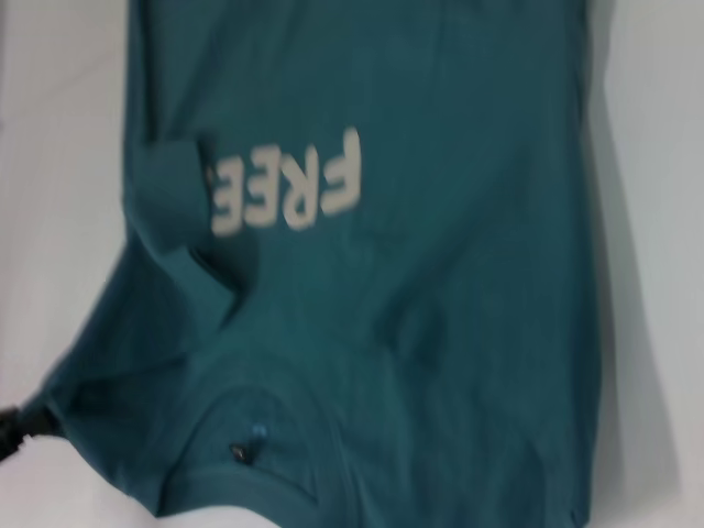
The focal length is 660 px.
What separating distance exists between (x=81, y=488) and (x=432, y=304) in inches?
16.22

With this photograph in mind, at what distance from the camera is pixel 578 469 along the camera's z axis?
0.266 metres

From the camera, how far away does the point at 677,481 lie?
0.253 meters

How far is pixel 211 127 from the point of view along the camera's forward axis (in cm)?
50.2

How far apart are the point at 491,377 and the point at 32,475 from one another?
0.538 metres

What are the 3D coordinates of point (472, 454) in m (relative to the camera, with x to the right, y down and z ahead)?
(0.053, 0.087, 0.309)

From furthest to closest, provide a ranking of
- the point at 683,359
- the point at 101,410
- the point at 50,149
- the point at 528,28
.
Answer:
1. the point at 50,149
2. the point at 101,410
3. the point at 528,28
4. the point at 683,359

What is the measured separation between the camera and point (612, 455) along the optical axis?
271mm

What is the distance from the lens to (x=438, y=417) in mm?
324

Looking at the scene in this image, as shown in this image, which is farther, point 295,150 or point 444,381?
point 295,150

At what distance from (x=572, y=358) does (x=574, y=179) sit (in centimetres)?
7.7

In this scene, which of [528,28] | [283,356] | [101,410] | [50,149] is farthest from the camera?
[50,149]

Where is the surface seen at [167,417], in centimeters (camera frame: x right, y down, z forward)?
(-13.9, 11.0, 49.0)

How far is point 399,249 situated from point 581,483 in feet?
0.477

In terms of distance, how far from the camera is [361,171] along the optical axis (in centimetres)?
38.5

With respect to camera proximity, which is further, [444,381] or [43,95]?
[43,95]

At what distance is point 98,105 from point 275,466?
43.0cm

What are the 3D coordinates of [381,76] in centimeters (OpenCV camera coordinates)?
(1.3, -11.0, 38.6)

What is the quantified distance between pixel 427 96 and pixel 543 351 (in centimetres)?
15.2

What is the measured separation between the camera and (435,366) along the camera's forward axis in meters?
0.328

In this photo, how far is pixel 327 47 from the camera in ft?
1.390

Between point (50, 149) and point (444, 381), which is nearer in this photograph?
point (444, 381)

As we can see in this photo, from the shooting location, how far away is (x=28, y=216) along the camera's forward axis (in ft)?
2.447
